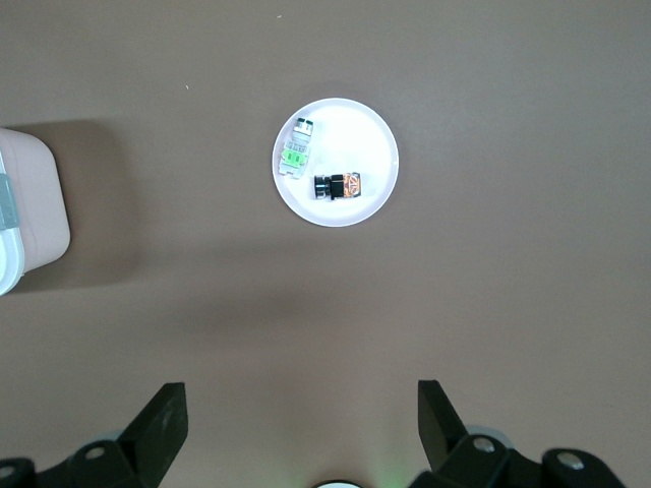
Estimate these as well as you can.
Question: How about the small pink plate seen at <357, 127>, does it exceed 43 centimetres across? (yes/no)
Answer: no

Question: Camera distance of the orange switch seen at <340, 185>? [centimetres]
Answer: 57.4 centimetres

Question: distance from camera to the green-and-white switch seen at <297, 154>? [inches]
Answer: 22.0 inches

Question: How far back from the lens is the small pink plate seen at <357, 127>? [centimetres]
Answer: 57.6 centimetres

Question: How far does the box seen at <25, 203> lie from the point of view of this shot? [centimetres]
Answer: 50.8 centimetres

